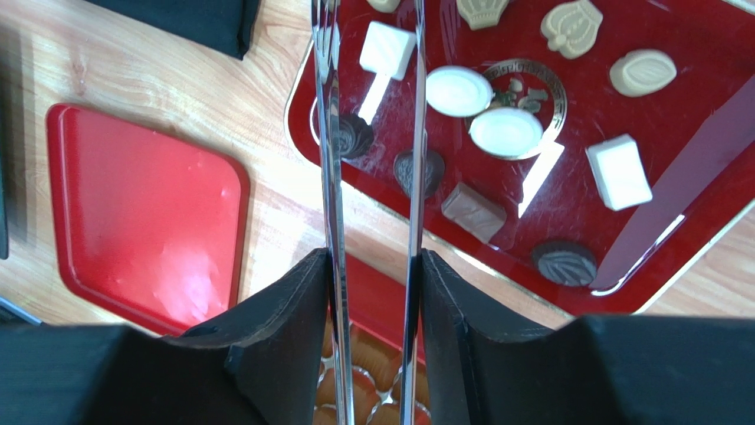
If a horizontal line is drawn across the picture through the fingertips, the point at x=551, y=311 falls below it.
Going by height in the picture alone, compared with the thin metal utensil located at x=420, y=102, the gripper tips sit lower.
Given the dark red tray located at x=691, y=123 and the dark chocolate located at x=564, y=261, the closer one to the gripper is the dark chocolate.
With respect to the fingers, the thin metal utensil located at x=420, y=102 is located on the right.
